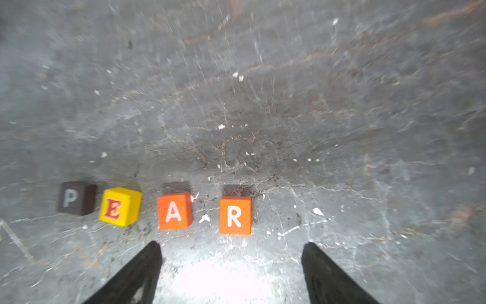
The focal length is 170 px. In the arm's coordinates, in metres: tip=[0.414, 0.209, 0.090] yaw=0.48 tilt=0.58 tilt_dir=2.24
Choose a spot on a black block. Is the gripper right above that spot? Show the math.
Black block: at (78, 193)
Where the gripper would land: (243, 218)
Error right in the image ~ -0.171 m
Error up in the image ~ 0.017 m
Image right, in the arm's axes = (cos(yaw), sin(yaw)) = (cos(0.48), sin(0.48)) = (0.887, 0.462)
Image up, in the arm's axes = (-sin(yaw), cos(yaw)) = (-0.462, 0.887)
Move = error right * image right + error up * image up = -0.171 * (0.887, 0.462) + 0.017 * (-0.462, 0.887) = (-0.160, -0.064) m
Goal = tip + move = (0.414, 0.209) + (-0.160, -0.064) = (0.254, 0.145) m
Length of the move = sqrt((-0.160)**2 + (-0.064)**2) = 0.172 m
Lined up (within 0.02 m)? 0.172 >= 0.02, so no
